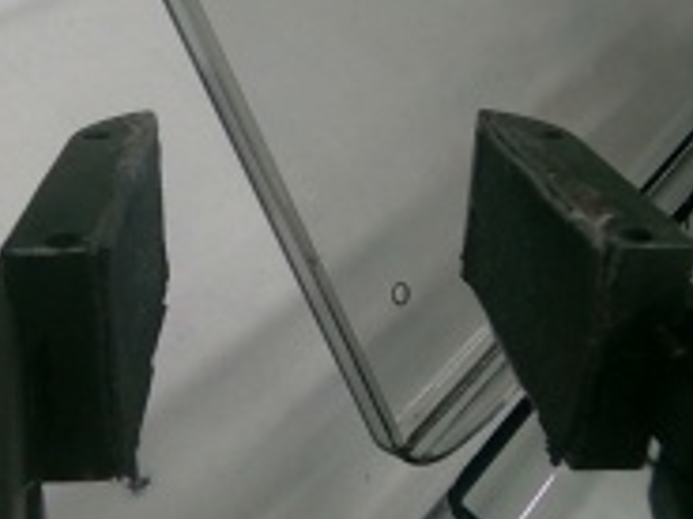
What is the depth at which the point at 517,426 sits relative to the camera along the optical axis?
0.375 feet

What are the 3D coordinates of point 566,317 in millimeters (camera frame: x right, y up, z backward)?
(21, -6, -82)

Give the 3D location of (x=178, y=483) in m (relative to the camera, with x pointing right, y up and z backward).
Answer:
(-0.029, -0.039, -0.142)

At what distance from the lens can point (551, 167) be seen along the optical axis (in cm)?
9.0

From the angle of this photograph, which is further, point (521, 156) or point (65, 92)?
point (65, 92)

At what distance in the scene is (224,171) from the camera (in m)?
0.186

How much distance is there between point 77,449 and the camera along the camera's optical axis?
0.259ft

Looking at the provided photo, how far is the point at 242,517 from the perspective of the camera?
142 mm

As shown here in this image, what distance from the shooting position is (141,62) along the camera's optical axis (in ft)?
0.658

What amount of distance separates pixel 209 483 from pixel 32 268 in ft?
0.260

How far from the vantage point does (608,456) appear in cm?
8.2

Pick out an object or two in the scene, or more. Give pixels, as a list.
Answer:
- lid [363, 9]

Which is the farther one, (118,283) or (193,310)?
(193,310)

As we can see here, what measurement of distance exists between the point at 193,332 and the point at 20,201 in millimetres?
47

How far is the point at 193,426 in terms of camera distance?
149 millimetres

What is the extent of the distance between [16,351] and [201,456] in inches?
3.19

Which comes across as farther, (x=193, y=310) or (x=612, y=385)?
(x=193, y=310)

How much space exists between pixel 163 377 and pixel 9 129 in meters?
0.070
